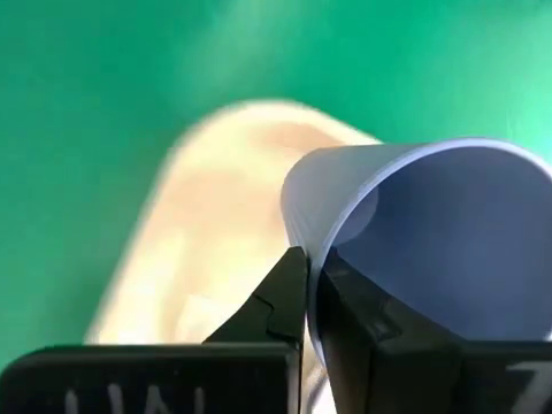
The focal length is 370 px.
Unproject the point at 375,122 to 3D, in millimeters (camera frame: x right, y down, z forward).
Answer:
(69, -58, 256)

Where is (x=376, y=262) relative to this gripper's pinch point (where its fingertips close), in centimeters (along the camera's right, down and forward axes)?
(3.2, 0.6, 5.6)

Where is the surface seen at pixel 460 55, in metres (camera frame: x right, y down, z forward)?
(0.146, -0.119, 0.290)

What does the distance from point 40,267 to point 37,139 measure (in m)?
0.066

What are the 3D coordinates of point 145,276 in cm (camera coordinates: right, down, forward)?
(-6.7, 3.6, 19.2)

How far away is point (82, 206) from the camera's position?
19.6cm

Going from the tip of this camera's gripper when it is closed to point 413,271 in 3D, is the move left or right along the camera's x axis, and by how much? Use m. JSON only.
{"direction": "right", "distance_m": 0.044}

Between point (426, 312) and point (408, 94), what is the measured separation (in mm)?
181

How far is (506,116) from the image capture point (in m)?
0.294

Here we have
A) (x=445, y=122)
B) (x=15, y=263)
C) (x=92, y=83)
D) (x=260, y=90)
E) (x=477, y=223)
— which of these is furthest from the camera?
(x=445, y=122)

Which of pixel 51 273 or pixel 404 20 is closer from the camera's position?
pixel 51 273

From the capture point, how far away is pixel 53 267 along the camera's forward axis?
18.8 centimetres

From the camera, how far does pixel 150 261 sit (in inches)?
7.63

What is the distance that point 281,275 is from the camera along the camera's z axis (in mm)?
85

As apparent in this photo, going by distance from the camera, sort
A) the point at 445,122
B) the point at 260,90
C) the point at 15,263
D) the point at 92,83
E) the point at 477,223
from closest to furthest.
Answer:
the point at 477,223 < the point at 15,263 < the point at 92,83 < the point at 260,90 < the point at 445,122

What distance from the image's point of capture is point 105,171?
202 millimetres

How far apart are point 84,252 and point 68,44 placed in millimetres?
115

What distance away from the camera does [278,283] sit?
0.081 metres

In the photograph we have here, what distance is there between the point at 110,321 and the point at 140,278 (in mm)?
25

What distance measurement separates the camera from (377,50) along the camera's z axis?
0.876ft

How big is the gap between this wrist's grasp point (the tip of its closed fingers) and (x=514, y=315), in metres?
0.067

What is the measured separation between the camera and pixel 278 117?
0.704 feet

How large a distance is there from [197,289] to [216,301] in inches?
0.51

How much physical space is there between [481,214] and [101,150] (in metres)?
0.185

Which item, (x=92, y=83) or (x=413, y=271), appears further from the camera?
(x=92, y=83)

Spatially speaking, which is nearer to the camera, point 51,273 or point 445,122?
point 51,273

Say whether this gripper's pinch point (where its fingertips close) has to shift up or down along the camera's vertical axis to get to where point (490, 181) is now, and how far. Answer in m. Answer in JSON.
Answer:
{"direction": "up", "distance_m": 0.027}
